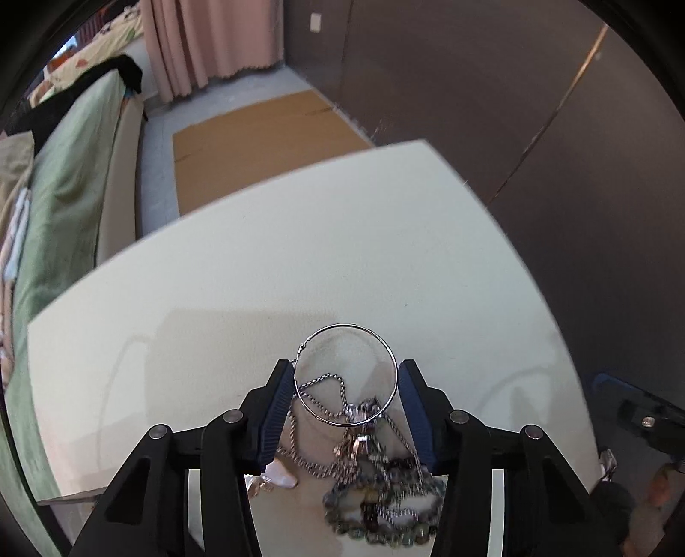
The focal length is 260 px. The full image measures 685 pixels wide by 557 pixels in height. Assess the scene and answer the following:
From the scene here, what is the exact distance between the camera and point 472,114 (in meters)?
0.423

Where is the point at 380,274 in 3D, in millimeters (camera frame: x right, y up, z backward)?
(21, 14, -156)

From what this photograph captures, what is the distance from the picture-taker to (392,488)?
4.49 inches

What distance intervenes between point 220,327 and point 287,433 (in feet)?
0.227

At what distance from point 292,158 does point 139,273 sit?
76.3 centimetres

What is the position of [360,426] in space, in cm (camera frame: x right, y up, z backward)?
(0.8, -6.7, -12.7)

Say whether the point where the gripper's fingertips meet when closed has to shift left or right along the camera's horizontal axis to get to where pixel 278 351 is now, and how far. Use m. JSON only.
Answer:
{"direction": "left", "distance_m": 0.035}

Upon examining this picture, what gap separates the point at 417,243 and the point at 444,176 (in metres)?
0.075

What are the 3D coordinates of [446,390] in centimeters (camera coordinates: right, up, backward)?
(5.8, -5.2, -13.6)

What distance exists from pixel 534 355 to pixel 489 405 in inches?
2.01

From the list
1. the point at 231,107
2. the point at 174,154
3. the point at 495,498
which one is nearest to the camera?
the point at 495,498

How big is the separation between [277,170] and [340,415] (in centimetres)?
79.4

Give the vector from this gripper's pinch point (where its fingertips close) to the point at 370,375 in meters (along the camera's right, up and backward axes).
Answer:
(0.014, -0.007, -0.006)

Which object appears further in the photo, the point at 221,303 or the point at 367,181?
the point at 367,181

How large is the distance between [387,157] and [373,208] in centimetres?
5.9

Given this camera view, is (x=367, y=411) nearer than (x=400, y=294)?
Yes

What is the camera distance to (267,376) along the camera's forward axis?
0.431 ft

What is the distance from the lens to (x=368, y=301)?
0.150 m

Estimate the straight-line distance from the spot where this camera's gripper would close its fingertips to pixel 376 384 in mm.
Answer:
21

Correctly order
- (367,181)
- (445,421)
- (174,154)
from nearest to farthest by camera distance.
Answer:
(445,421)
(367,181)
(174,154)

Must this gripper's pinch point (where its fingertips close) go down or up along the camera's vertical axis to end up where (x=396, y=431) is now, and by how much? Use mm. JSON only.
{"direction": "down", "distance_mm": 37}

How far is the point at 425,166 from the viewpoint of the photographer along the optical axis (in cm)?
19.0

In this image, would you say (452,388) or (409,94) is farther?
(409,94)

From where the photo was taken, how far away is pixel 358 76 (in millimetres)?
661

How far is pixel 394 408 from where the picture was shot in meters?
0.131

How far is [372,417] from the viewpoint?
5.07 inches

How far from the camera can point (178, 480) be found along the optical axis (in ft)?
0.174
